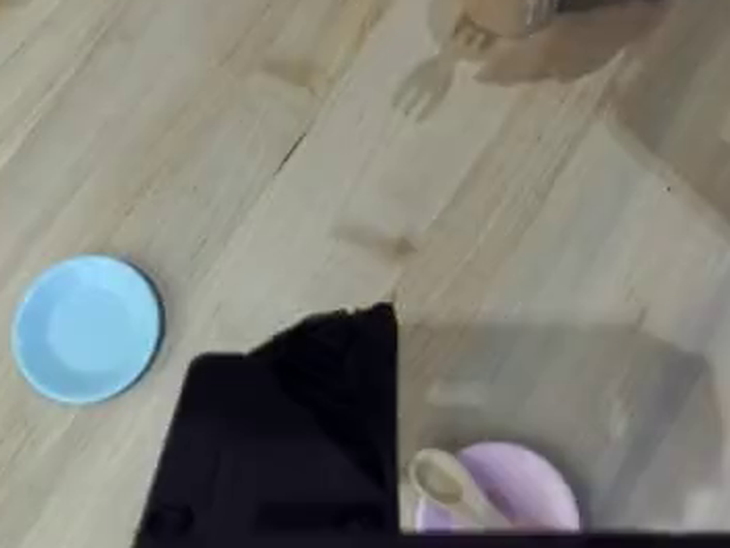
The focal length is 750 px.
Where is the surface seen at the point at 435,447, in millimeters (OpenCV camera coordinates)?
(36, 89, 387)

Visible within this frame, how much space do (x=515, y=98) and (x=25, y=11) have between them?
0.296 meters

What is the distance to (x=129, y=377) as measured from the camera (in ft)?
1.314

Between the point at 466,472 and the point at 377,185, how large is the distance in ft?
0.526

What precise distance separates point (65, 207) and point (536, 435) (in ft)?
0.942

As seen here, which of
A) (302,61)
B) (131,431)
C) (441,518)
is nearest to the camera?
(441,518)

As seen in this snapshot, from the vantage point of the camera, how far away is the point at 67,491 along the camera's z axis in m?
0.400

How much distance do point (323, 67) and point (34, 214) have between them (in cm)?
18.3

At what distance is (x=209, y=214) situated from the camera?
42.3 cm

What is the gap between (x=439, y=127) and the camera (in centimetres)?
42.1

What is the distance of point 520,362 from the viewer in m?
0.392

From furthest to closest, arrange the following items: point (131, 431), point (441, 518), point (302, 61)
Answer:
1. point (302, 61)
2. point (131, 431)
3. point (441, 518)

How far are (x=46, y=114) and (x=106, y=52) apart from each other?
0.050m

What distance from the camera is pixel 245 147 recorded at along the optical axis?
429 millimetres

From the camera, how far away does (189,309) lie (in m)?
0.413

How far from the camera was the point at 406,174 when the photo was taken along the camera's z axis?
0.417 m

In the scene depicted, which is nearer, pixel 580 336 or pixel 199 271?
pixel 580 336

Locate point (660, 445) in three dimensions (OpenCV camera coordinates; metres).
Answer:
(0.150, 0.087, 0.377)

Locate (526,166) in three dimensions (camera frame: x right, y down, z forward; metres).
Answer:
(0.089, -0.059, 0.412)

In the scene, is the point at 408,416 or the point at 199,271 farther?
the point at 199,271

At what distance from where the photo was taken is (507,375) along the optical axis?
39.1cm

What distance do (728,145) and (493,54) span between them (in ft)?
0.457
